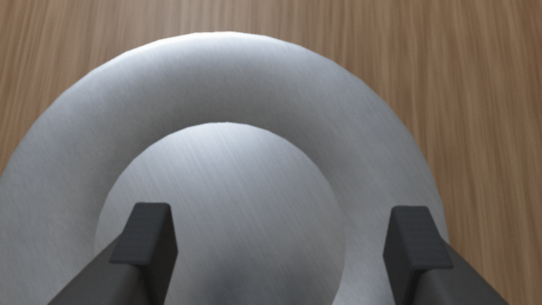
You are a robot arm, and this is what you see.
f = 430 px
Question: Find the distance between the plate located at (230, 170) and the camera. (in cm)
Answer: Depth: 20.1 cm.

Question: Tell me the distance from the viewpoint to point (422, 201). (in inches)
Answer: I'd estimate 7.4 in.

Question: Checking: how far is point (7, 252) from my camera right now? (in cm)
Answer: It's roughly 17.7 cm from the lens.

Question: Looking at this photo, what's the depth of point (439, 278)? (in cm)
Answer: About 7.7 cm.

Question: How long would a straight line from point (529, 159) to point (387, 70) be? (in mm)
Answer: Around 82 mm.

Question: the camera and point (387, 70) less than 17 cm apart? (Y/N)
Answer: N

